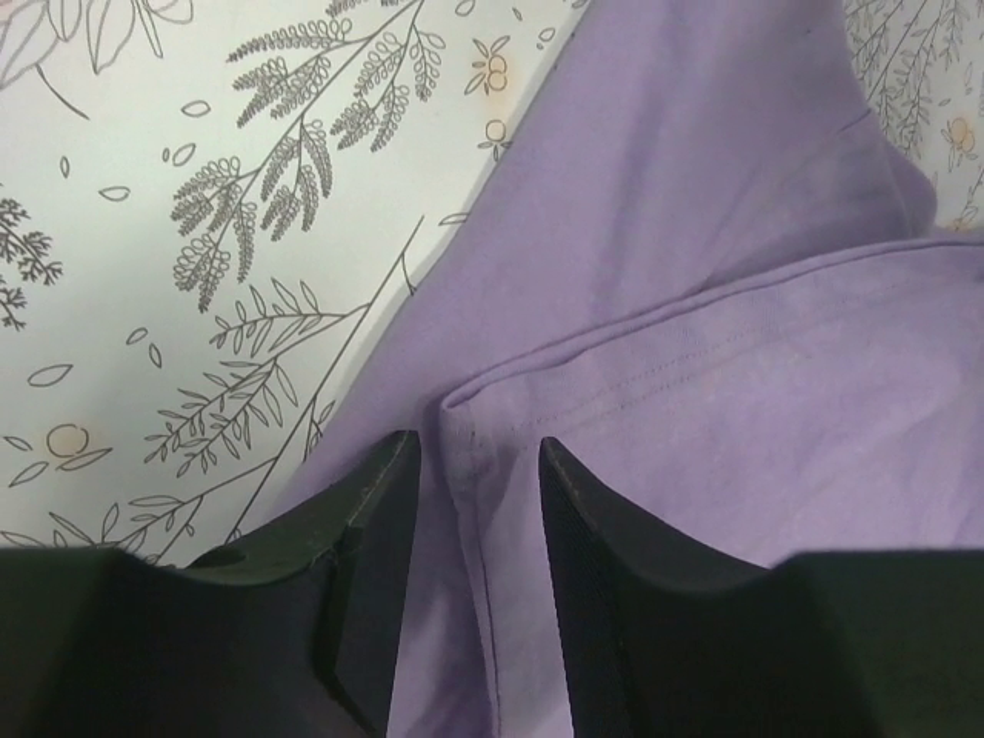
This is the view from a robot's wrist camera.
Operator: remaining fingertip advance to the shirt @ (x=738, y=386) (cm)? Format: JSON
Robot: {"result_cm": 3}
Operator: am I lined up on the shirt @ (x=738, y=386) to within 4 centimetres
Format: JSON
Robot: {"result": false}
